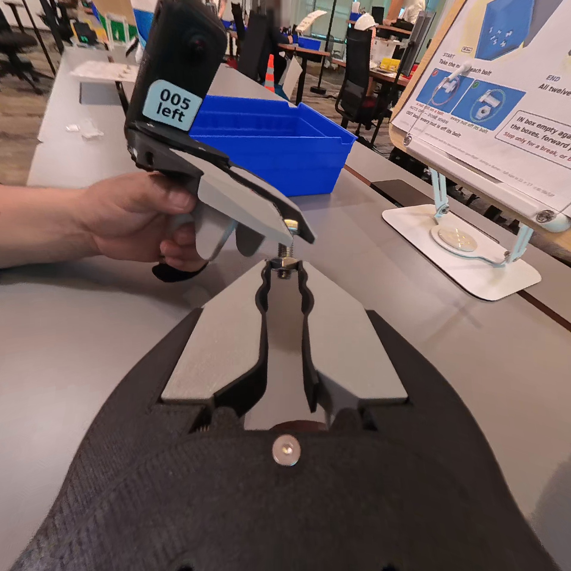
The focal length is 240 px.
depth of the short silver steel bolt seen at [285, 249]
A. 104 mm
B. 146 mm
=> B
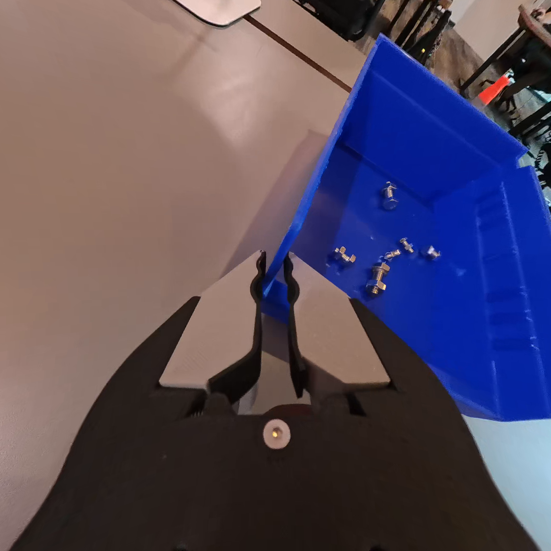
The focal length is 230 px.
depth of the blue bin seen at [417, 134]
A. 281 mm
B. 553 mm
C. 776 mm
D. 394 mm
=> A
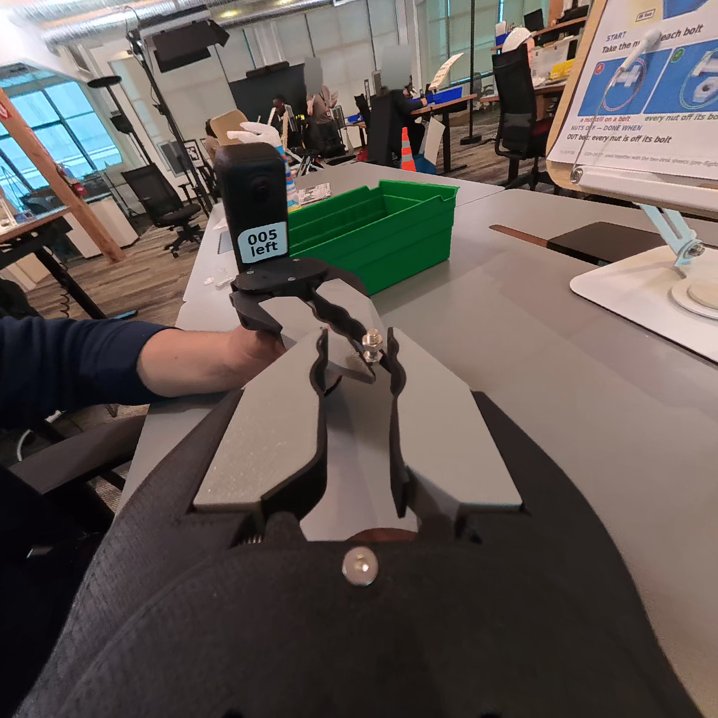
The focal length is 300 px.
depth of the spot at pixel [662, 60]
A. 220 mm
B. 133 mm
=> A
